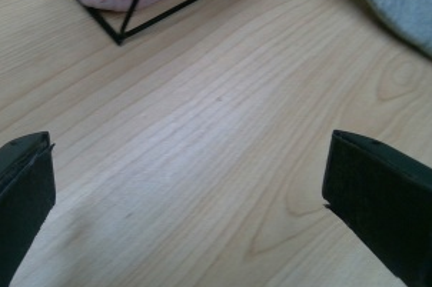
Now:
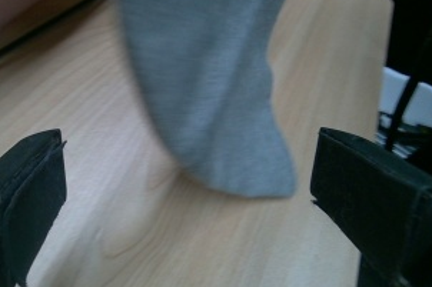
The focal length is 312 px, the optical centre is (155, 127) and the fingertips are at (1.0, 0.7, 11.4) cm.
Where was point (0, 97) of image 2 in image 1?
[196, 41]
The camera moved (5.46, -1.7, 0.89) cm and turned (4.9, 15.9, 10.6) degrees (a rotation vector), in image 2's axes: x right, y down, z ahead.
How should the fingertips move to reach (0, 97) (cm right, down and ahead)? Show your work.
Same point in image 1: (196, 41)
Lens distortion: small
With the camera's turn undone = (196, 41) rotated by (-4.9, -15.9, -10.6) degrees = (95, 71)
Disparity in x = 95 - 0 = 95 px
Pixels from centre = 95 - 155 = -60 px
Depth = (focal length * move right - pixels from centre * move ahead) / disparity = (312 * 5.46 - (-60) * 0.89) / 95 = (1703.52 - (-53.4)) / 95 = 1756.92 / 95 = 18.5 cm
Right of the camera = (x - centre x) * depth / focal length = (0 - 155) * 18.5 / 312 = -9.2 cm
Down from the camera = (y - centre y) * depth / focal length = (97 - 127) * 18.5 / 312 = -1.8 cm
Offset = (right, down, depth) - fingertips = (-9.2, -1.8, 18.5) - (1.0, 0.7, 11.4) = (-10.2, -2.5, 7.1) cm
If I closed now, would that point be between the fingertips? no
